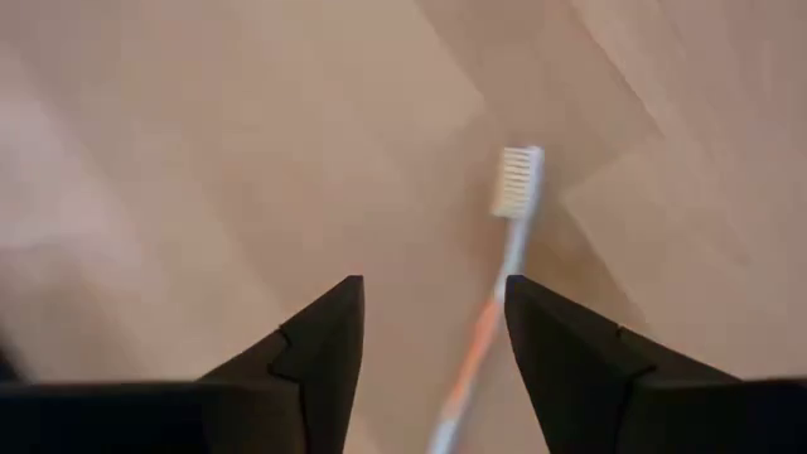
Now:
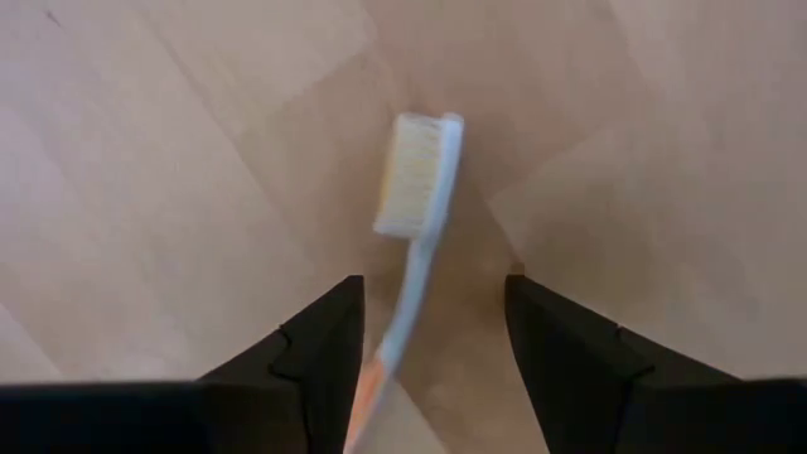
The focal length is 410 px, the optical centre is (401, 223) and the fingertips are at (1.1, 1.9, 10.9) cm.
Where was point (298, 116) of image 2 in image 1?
[442, 150]
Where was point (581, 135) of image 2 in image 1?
[617, 155]
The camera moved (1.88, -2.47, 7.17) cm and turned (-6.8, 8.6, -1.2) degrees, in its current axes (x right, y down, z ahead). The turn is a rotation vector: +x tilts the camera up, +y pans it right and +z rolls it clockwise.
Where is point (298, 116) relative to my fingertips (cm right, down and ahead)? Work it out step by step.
Same point in image 1: (442, 150)
Lens distortion: small
Corrected for the turn = (442, 150) rotated by (6.8, -8.6, 1.2) degrees = (383, 99)
Parallax in x = 383 - 298 = 85 px
Pixels from centre = 383 - 401 = -18 px
Depth = (focal length * move right - pixels from centre * move ahead) / parallax = (410 * 1.88 - (-18) * 7.17) / 85 = (770.8 - (-129.06)) / 85 = 899.86 / 85 = 10.6 cm
Right of the camera = (x - centre x) * depth / focal length = (298 - 401) * 10.6 / 410 = -2.7 cm
Down from the camera = (y - centre y) * depth / focal length = (116 - 223) * 10.6 / 410 = -2.8 cm
From the fingertips = (right, down, depth) - fingertips = (-2.7, -2.8, 10.6) - (1.1, 1.9, 10.9) = (-3.8, -4.7, -0.3) cm
Would the fingertips close on that exact spot? no
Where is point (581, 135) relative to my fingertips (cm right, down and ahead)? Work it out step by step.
Same point in image 1: (617, 155)
Lens distortion: small
Corrected for the turn = (617, 155) rotated by (6.8, -8.6, 1.2) degrees = (550, 114)
Parallax in x = 550 - 581 = -31 px
Pixels from centre = 550 - 401 = 149 px
Depth = (focal length * move right - pixels from centre * move ahead) / parallax = (410 * 1.88 - 149 * 7.17) / (-31) = (770.8 - 1068.33) / (-31) = -297.53 / (-31) = 9.6 cm
Right of the camera = (x - centre x) * depth / focal length = (581 - 401) * 9.6 / 410 = 4.2 cm
Down from the camera = (y - centre y) * depth / focal length = (135 - 223) * 9.6 / 410 = -2.1 cm
From the fingertips = (right, down, depth) - fingertips = (4.2, -2.1, 9.6) - (1.1, 1.9, 10.9) = (3.1, -4.0, -1.3) cm
Would the fingertips close on that exact spot? no
